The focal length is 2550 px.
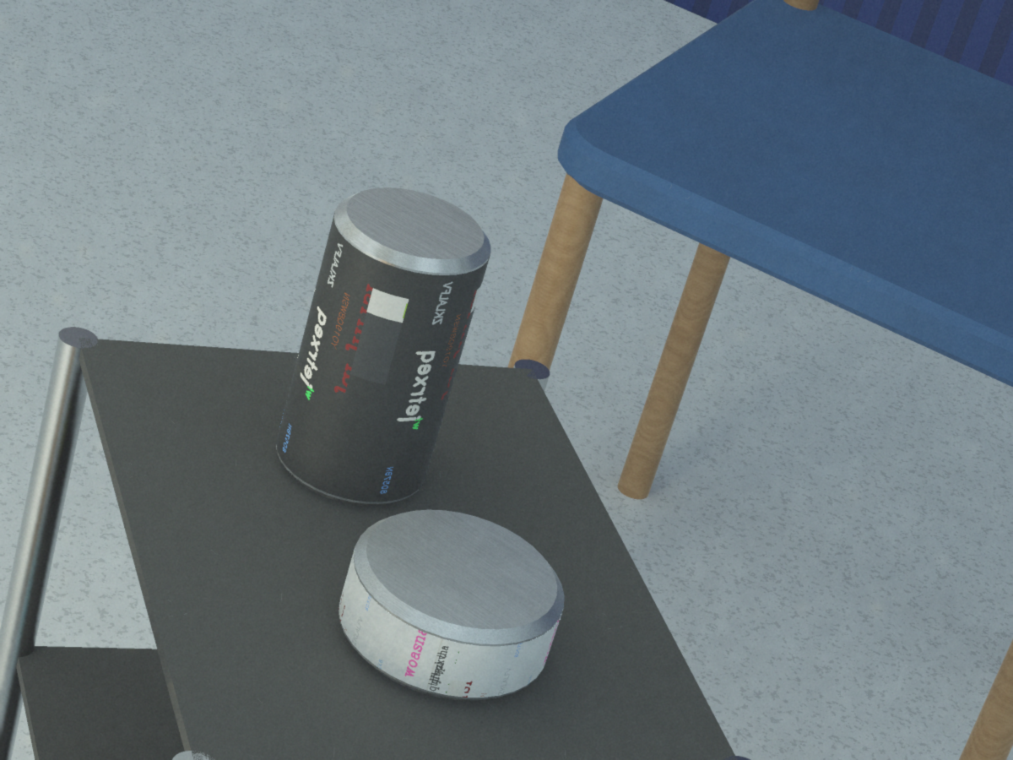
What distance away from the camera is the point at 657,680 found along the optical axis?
3.369ft

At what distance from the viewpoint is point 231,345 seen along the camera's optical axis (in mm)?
2212

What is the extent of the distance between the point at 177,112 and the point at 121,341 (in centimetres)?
146.1

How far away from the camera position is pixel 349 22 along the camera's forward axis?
9.446 feet

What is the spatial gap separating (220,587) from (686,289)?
1.113 m

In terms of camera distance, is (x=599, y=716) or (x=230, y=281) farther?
(x=230, y=281)

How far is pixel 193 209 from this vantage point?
2.405 metres

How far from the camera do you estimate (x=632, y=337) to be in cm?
241.5

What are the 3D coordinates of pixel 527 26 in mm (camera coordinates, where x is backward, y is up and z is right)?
(-3005, 417, 24)

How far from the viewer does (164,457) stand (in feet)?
3.516

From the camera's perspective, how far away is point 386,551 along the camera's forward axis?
0.992 metres

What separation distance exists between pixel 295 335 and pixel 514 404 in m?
1.089

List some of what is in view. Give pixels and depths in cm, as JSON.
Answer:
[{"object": "can", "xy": [451, 605], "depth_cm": 97.3}]

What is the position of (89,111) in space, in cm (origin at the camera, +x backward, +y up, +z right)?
(-252.4, 26.6, -41.3)

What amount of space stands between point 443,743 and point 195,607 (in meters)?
0.113

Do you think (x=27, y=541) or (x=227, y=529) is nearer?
(x=227, y=529)

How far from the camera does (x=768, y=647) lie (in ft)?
6.661
